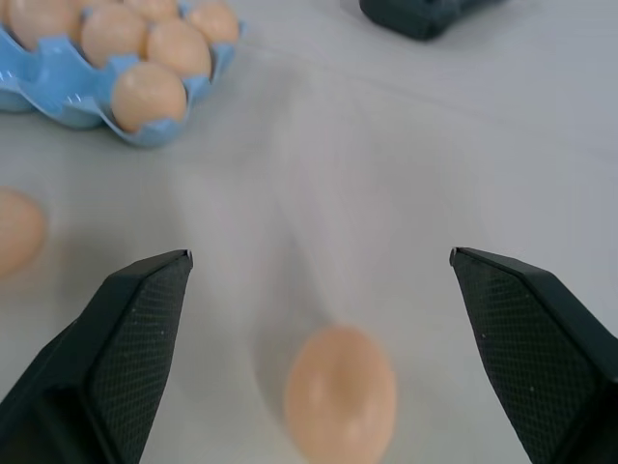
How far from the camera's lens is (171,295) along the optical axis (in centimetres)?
8.8

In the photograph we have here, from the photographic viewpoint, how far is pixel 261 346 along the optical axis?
0.153 metres

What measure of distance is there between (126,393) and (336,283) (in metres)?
0.123

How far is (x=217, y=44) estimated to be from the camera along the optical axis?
0.252m

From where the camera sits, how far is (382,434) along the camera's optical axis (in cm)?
12.1

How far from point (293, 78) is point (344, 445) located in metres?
0.249

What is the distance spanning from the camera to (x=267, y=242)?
0.191 m

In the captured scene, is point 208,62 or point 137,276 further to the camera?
point 208,62

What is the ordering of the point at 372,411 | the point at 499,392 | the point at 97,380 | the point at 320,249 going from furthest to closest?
the point at 320,249
the point at 372,411
the point at 499,392
the point at 97,380

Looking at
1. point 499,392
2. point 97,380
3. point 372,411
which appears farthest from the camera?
point 372,411

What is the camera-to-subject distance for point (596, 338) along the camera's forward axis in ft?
0.197

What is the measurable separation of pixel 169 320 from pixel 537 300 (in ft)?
0.245

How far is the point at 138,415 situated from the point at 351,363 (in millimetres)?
76

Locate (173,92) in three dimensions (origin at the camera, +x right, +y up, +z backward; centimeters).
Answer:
(-7.3, 7.7, -21.2)

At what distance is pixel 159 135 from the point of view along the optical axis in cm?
21.7

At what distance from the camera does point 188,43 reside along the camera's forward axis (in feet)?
0.788

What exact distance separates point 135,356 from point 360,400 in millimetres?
80

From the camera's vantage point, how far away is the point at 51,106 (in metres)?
0.216

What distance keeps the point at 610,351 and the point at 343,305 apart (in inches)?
4.62

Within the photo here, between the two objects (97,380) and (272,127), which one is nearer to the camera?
(97,380)

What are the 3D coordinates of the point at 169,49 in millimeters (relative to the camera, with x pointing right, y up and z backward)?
(-84, 113, -236)

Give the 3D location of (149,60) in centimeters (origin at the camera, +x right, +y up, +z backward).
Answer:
(-9.8, 10.8, -24.0)

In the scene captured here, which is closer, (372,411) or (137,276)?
(137,276)
